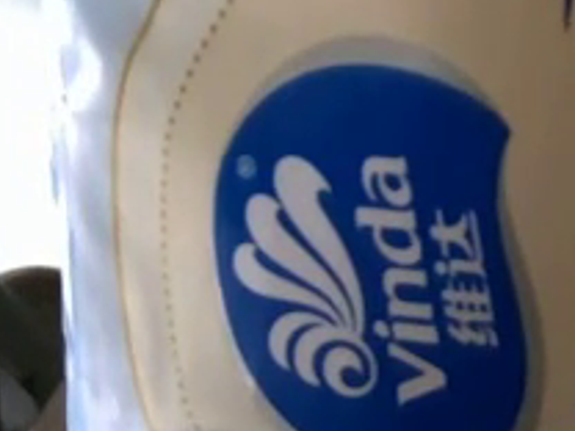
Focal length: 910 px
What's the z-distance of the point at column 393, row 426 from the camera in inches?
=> 2.6 inches
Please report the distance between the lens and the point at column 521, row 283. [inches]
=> 2.4 inches
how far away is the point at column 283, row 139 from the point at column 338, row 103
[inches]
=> 0.2 inches
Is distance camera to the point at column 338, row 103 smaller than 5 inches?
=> yes
